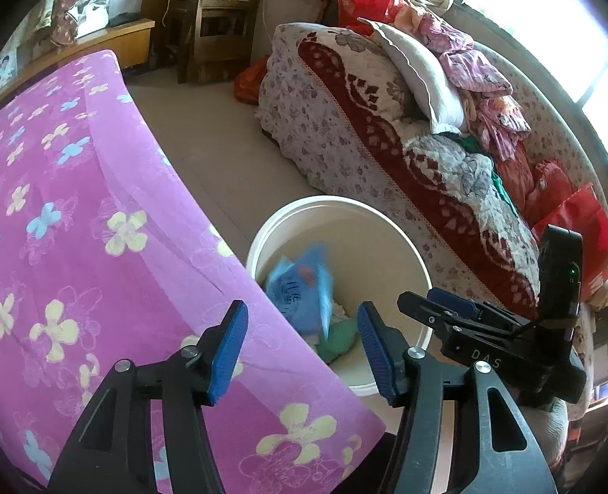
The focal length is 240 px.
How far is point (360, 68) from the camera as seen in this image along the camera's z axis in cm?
46.7

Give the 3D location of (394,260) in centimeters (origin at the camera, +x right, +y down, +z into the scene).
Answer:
(14.5, 2.2, 36.8)

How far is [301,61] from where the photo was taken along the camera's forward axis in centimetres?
50.9

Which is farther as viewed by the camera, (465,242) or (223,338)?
(465,242)

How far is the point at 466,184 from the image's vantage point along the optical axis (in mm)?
448

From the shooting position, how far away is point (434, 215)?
1.593 feet

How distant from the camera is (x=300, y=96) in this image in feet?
2.078

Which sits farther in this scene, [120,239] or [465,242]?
[465,242]

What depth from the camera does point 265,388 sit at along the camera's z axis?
0.123m

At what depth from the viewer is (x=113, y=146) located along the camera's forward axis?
0.539ft

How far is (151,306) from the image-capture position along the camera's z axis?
122mm

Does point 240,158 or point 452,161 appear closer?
point 452,161

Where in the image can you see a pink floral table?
(72, 213)

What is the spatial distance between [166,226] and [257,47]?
4.583 ft

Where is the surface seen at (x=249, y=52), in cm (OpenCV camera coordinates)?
(-30.3, -109.5, 99.5)

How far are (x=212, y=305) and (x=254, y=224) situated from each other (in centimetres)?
58.9

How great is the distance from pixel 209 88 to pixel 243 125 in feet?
1.357

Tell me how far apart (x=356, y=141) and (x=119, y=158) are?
53.9cm
